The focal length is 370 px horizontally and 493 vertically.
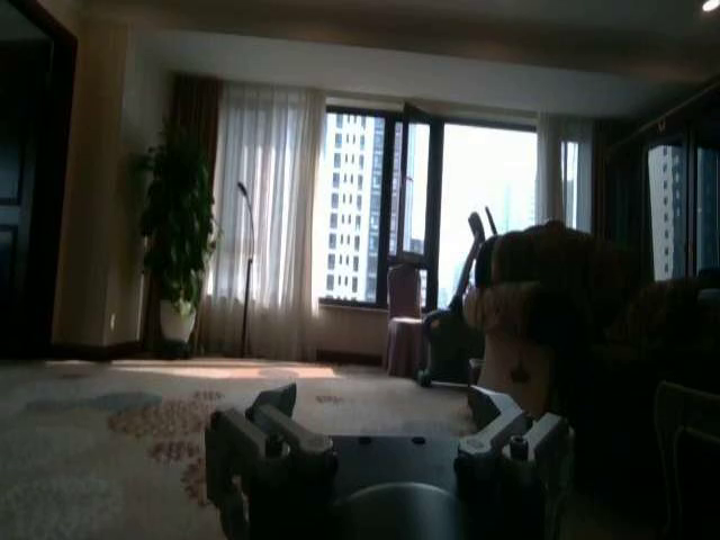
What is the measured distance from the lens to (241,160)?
13.322 ft

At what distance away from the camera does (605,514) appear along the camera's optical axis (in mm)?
1303

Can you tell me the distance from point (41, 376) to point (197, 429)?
4.947 feet

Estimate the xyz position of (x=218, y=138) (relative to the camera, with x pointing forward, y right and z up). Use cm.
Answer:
(403.3, -160.5, 111.4)

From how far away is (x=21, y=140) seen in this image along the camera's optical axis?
2.94 m

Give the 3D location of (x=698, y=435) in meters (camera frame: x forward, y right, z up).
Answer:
(1.030, 0.950, -0.347)

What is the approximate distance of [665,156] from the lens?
3354mm

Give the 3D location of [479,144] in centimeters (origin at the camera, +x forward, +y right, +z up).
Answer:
(433.4, 138.0, 114.8)

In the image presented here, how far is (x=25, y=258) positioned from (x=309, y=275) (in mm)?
2344

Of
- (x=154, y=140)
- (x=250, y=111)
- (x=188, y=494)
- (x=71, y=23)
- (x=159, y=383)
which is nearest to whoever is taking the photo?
(x=188, y=494)

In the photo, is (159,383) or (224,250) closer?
(159,383)

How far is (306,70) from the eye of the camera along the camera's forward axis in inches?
142.70

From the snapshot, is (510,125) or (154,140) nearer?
(154,140)

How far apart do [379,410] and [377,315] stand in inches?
69.17

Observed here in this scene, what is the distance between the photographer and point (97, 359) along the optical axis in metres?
2.97

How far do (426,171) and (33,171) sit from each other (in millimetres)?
3635

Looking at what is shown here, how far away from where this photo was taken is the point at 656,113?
3714mm

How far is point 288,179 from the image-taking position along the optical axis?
13.323 ft

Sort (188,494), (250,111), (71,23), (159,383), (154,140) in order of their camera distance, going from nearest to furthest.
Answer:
(188,494) < (159,383) < (71,23) < (154,140) < (250,111)

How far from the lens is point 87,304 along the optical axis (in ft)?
9.81

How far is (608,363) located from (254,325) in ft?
10.78

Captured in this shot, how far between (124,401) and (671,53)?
14.952 feet

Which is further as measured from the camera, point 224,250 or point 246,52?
point 224,250
